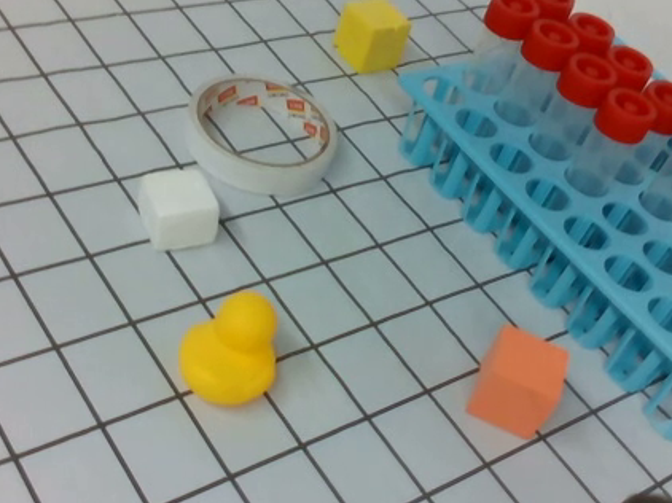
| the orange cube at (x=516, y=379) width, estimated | 4.0 cm |
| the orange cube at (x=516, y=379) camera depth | 46.2 cm |
